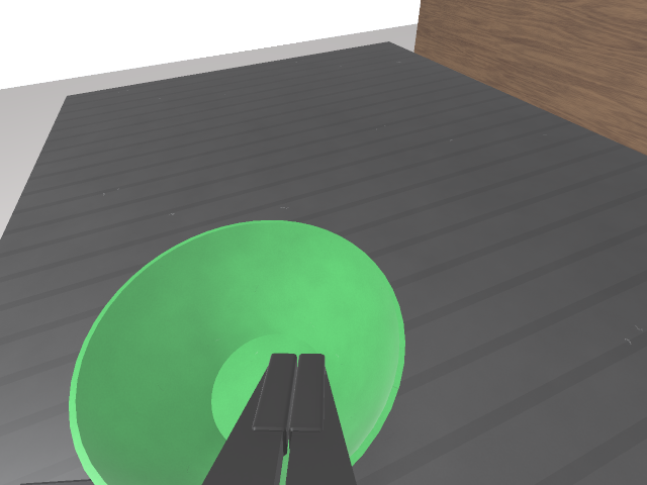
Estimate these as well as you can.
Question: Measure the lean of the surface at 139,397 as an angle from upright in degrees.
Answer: 26

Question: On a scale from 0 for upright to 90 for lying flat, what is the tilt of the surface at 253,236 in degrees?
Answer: 11

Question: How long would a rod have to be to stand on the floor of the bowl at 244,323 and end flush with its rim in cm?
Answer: 7

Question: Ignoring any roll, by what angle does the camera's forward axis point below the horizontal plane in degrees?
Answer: 45

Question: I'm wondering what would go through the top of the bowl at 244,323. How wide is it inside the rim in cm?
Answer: 13

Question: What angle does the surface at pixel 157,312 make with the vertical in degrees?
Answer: 21

